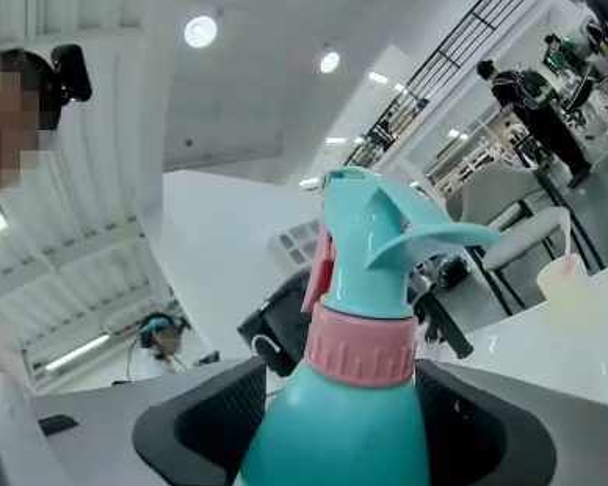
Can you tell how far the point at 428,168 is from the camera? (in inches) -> It's roughly 246.0 in from the lens.
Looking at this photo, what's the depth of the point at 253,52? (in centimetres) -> That's 415.4 cm.
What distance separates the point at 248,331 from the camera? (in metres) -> Maybe 2.165 m.
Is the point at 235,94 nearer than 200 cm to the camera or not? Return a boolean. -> False
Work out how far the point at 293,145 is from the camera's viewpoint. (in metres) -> Estimated at 7.257 m.
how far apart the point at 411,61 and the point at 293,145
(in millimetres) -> It's about 4181 mm.
